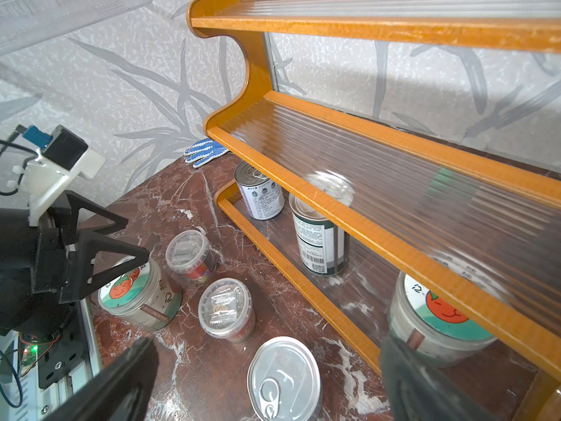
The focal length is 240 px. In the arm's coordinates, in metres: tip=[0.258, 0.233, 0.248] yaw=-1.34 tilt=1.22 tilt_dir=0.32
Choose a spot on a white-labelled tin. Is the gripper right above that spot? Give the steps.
White-labelled tin: pixel (262, 192)
Where the gripper would land: (313, 406)
Offset right in the picture ≈ -0.051 m
Offset up in the picture ≈ 0.265 m
Picture right, in the arm's axes = (cos(yaw), sin(yaw)) = (cos(-1.34), sin(-1.34)) = (0.229, -0.973)
Picture up, in the arm's axes = (-sin(yaw), cos(yaw)) = (0.973, 0.229)
Move = offset right × picture right + offset up × picture up = -0.051 × (0.229, -0.973) + 0.265 × (0.973, 0.229) = (0.246, 0.110) m
Goal = tip + move = (0.258, 0.233) + (0.246, 0.110) = (0.504, 0.343) m
Distance to move = √(0.246² + 0.110²) = 0.269 m
Lined up (within 0.02 m)? 0.269 ≥ 0.02, so no
